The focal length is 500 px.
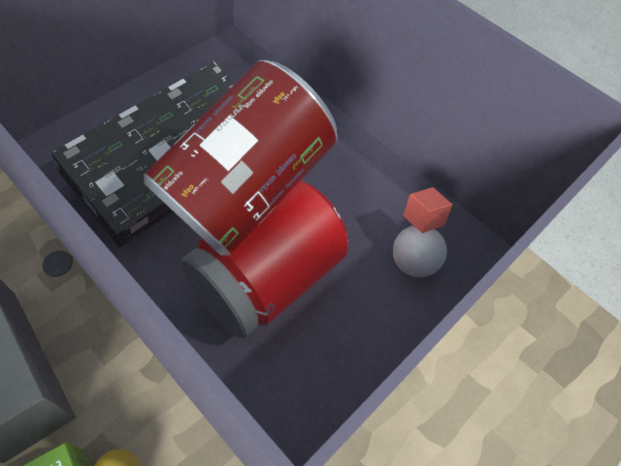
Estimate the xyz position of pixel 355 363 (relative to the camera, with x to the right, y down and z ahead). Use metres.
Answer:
(0.035, 0.102, 0.394)

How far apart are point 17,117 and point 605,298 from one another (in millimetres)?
1343

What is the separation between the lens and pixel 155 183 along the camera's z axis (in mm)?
288

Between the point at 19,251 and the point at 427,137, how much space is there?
36.8cm

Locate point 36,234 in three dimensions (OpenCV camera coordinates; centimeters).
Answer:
(-23.6, 0.1, 42.4)

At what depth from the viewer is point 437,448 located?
0.372m

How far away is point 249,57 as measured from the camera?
0.554 metres

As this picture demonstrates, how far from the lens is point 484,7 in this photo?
73.19 inches

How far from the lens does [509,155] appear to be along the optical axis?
0.405 m

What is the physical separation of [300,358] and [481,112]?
0.784 feet

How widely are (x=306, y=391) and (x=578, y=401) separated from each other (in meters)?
0.213

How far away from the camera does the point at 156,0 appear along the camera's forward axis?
1.566 ft

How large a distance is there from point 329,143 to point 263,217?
0.064 meters

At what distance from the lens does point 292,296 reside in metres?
0.366

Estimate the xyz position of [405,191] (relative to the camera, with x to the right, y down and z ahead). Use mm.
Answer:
(90, -39, 482)

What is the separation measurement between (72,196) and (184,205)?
0.215 metres

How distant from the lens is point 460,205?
1.577 ft

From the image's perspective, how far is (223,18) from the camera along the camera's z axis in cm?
55.9
